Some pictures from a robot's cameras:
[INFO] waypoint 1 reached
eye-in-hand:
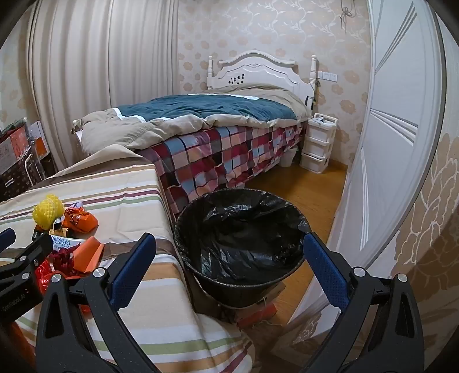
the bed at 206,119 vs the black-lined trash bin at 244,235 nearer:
the black-lined trash bin
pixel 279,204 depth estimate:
417 mm
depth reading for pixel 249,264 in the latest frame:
392 mm
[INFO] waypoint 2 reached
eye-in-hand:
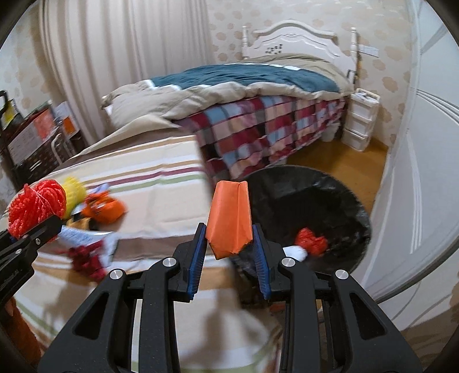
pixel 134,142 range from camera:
360 mm
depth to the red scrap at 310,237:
347 mm
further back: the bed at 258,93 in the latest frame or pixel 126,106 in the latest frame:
the bed at 258,93 in the latest frame
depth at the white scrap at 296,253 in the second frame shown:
322 mm
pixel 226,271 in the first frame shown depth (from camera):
373 mm
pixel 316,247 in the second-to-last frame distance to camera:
88 mm
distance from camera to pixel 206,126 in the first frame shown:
715 mm
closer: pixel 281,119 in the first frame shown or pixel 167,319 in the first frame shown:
pixel 167,319 in the first frame shown
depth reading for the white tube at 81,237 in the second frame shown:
154 mm
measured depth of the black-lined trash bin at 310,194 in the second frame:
364 mm
